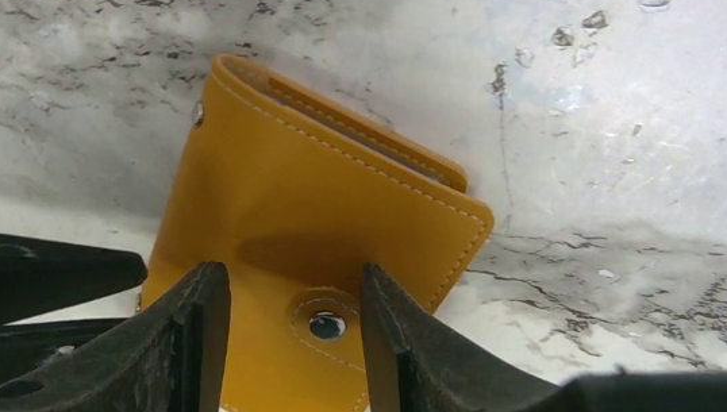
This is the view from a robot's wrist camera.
Let me know the depth of the spot at x=696, y=39. Measure in centimetres.
12.9
The spot at x=687, y=245 — depth? Measure in centimetres.
15.0
How far from the spot at x=565, y=154 is the spot at x=288, y=220? Measure in centimetres.
7.0
Checking: how far is the spot at x=565, y=154 from my camera right now? Measure in centimetres.
14.6
Please estimate how far the spot at x=310, y=184 lies from the spot at x=129, y=287. Measure in centimetres.
5.7
